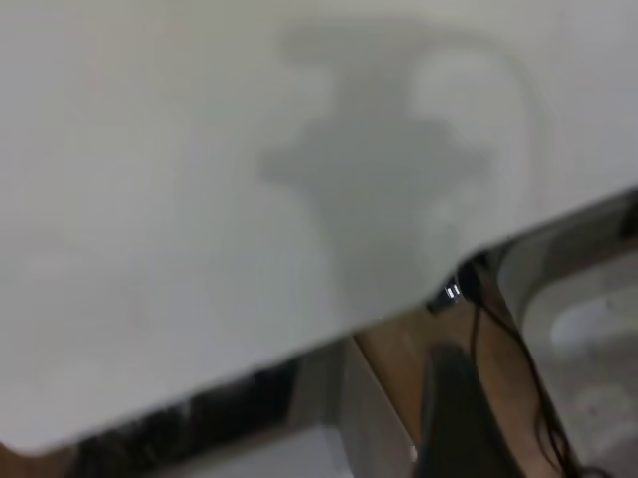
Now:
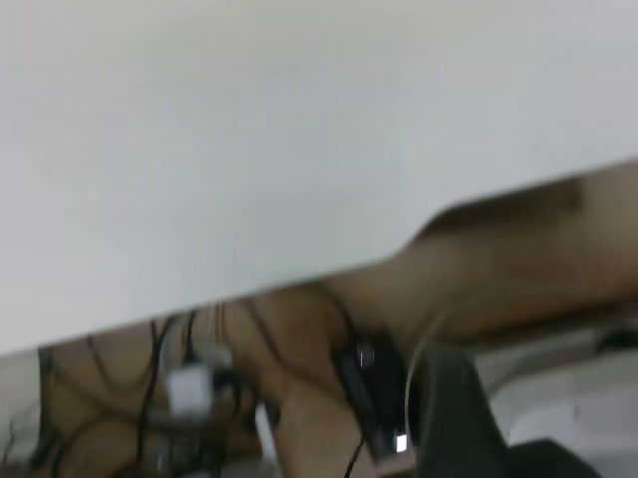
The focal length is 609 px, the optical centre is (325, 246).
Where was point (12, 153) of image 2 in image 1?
[81, 281]
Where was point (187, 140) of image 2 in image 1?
[226, 243]
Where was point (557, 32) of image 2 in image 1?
[551, 80]
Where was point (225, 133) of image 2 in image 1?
[257, 231]
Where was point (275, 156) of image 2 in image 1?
[306, 242]
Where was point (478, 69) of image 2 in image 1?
[477, 130]
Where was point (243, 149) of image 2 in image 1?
[276, 241]
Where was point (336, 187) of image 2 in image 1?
[366, 257]
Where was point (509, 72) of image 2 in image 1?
[508, 127]
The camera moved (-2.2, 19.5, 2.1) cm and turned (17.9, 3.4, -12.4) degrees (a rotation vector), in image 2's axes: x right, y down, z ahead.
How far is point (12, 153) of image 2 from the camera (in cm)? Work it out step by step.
Same point in image 1: (81, 281)
Lens distortion: small
Without the rotation = (81, 281) rotated by (-17.9, -3.4, 12.4) degrees = (-1, 420)
Parallax in y = 420 - 153 = 267 px
Pixels from centre = 420 - 246 = 174 px
Depth = (focal length * move down - pixels from centre * move ahead) / parallax = (609 * 19.5 - 174 * 2.1) / 267 = (11875.5 - 365.4) / 267 = 11510.1 / 267 = 43.1 cm
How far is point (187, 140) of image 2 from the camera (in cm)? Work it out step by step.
Same point in image 1: (226, 243)
Lens distortion: small
Without the rotation = (226, 243) rotated by (-17.9, -3.4, 12.4) degrees = (165, 412)
Parallax in y = 412 - 140 = 272 px
Pixels from centre = 412 - 246 = 166 px
Depth = (focal length * move down - pixels from centre * move ahead) / parallax = (609 * 19.5 - 166 * 2.1) / 272 = (11875.5 - 348.6) / 272 = 11526.9 / 272 = 42.4 cm
